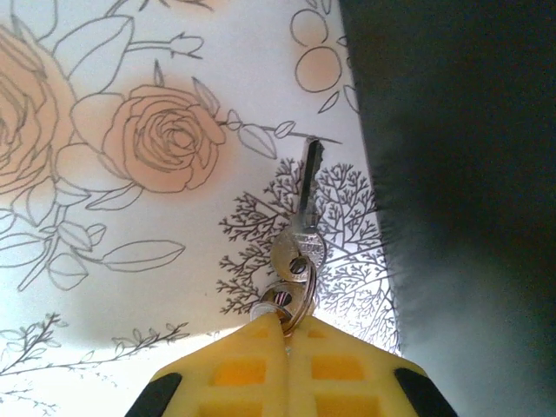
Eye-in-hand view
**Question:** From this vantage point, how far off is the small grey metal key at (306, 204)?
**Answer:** 96 millimetres

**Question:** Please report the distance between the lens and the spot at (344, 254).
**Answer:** 102 millimetres

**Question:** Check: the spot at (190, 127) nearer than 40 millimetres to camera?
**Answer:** no

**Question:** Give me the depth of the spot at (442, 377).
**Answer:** 94 millimetres

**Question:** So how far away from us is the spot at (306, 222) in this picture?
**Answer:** 97 millimetres

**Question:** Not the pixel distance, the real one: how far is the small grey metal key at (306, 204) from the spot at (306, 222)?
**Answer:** 5 millimetres

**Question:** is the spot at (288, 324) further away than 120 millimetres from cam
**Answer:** no

